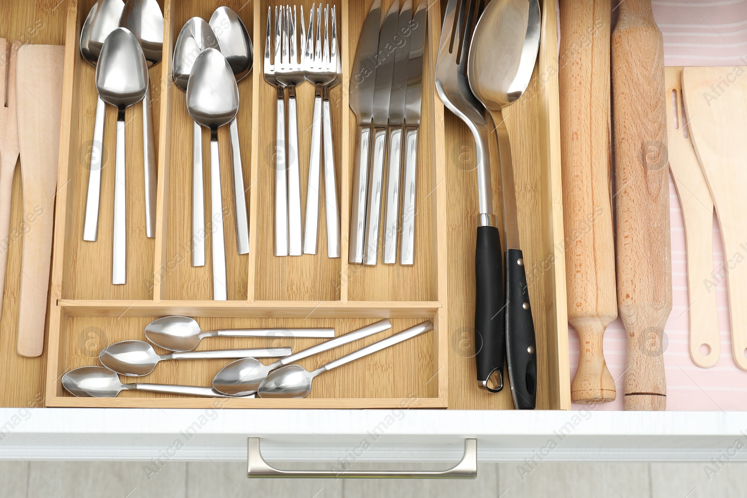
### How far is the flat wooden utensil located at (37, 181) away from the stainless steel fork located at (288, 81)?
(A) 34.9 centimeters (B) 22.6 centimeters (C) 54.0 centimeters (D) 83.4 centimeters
B

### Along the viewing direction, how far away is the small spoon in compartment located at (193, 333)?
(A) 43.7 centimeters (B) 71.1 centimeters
B

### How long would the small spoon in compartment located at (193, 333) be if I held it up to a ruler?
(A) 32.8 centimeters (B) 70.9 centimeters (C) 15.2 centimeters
C

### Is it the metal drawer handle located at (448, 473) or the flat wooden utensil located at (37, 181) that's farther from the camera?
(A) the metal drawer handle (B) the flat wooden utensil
B

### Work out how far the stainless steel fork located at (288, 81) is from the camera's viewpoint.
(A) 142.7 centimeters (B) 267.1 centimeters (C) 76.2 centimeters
C

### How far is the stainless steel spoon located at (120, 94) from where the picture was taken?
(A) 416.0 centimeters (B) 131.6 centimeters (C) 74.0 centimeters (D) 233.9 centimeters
C

